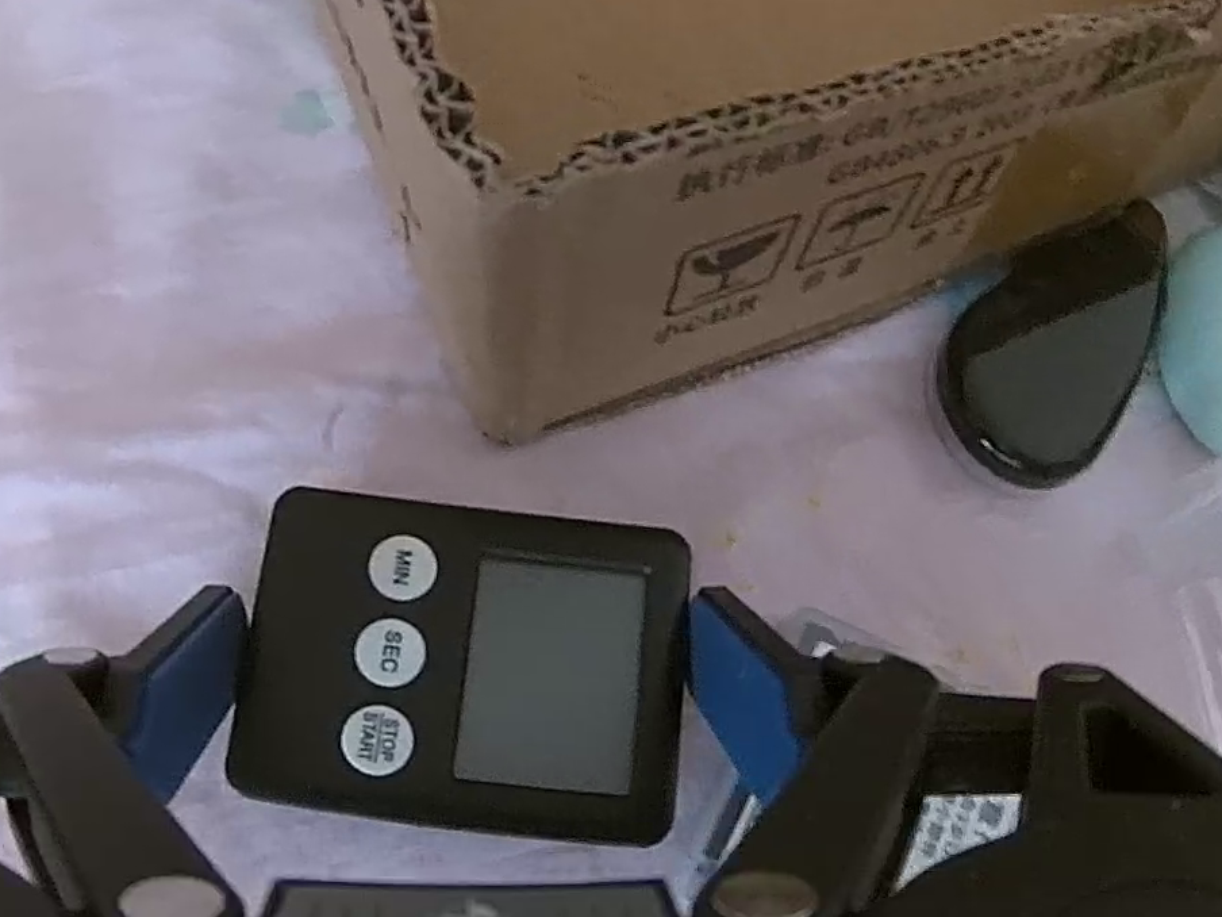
Question: Of the right or left border of the picture, which does the cardboard box located at (886, 162) sit away from?
Answer: left

Question: After spinning the image half a turn, is the cardboard box located at (886, 162) on the right-hand side?
Answer: no

